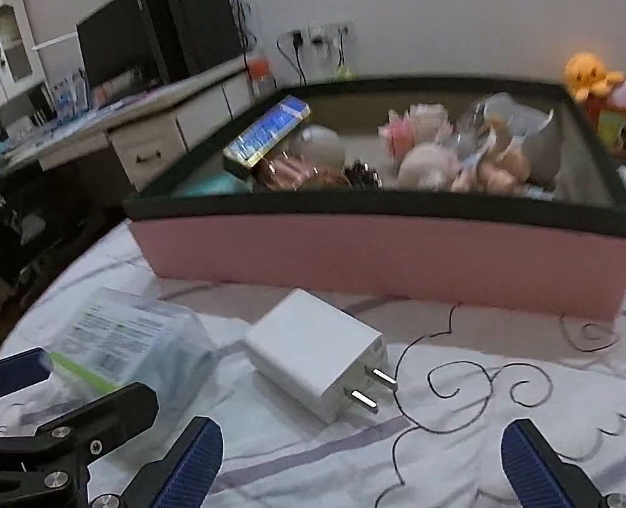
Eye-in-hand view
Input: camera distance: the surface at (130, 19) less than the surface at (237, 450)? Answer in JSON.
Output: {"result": false}
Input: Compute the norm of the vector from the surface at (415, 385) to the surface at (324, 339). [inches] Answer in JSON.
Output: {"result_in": 1.6}
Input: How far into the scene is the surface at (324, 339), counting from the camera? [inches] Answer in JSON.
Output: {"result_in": 5.9}
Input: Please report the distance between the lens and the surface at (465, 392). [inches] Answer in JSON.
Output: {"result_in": 5.3}
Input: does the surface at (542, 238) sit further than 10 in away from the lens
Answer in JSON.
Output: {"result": false}
